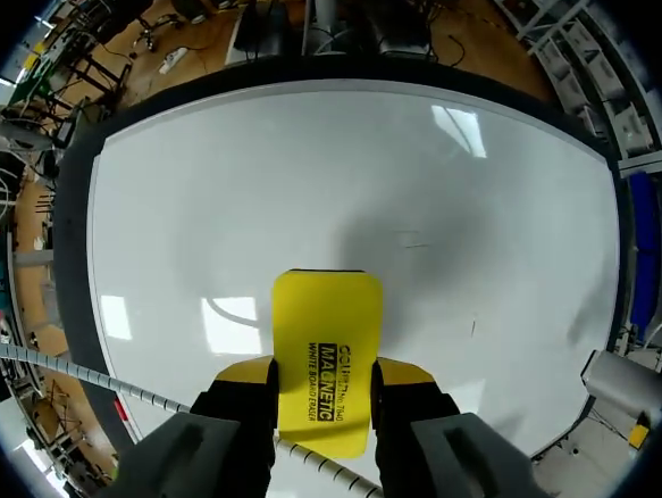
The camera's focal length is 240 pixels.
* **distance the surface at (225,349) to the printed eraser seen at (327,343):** 0.144 m
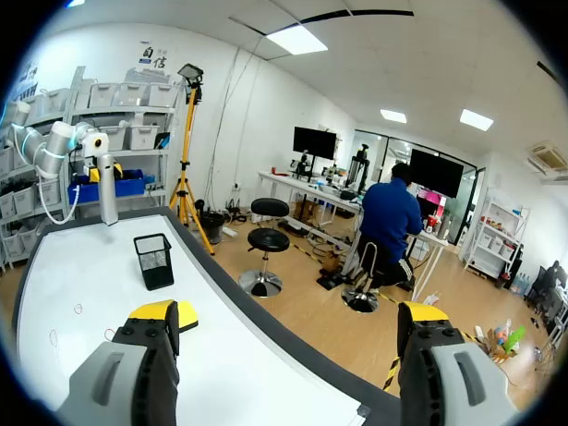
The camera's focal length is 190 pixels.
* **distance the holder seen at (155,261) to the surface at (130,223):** 0.406 m
